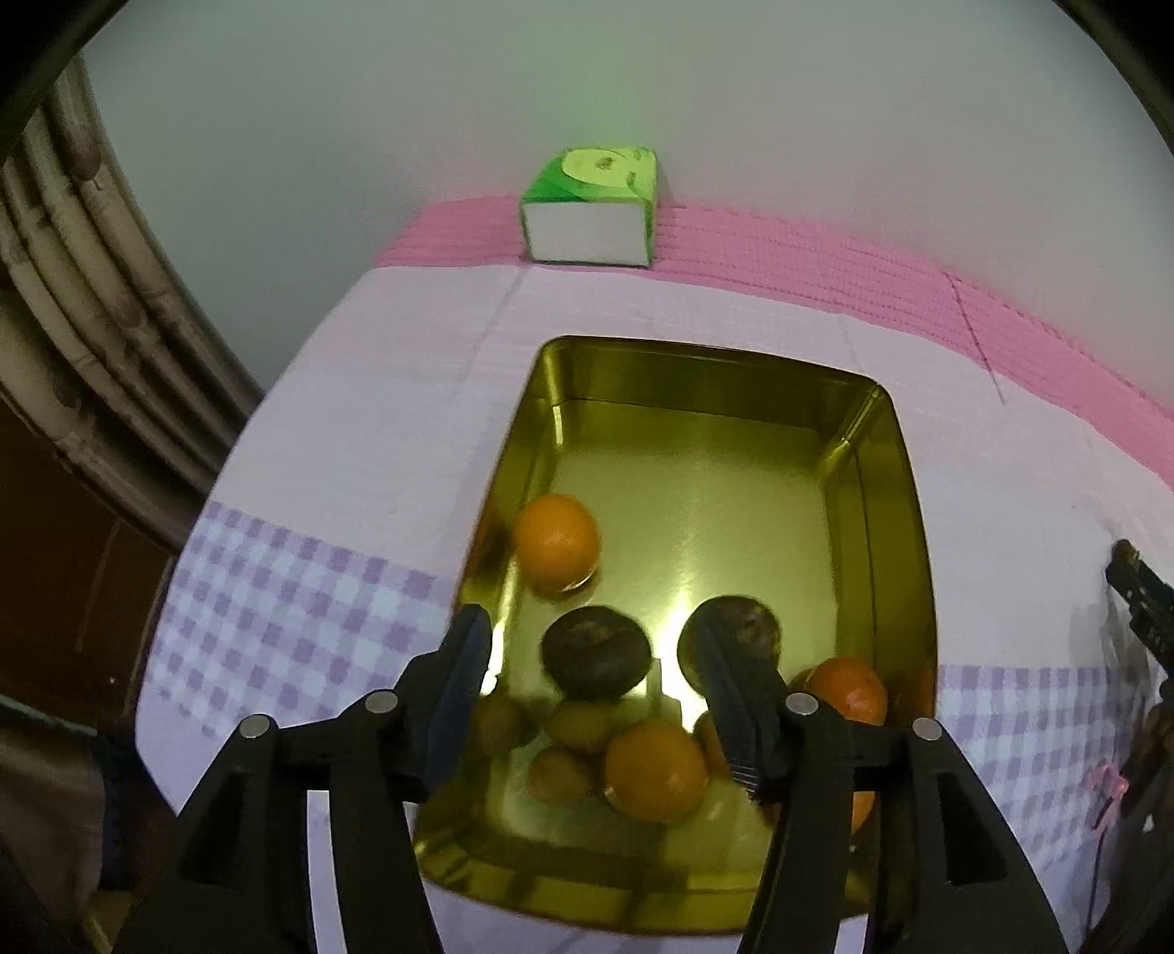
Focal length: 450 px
1. The orange at x=556, y=541 — how wide is it in reality? Give it in m. Just the number.
0.035
2. The green tissue box at x=591, y=206 or the gold tin at x=892, y=514: which one is farther away from the camera?
green tissue box
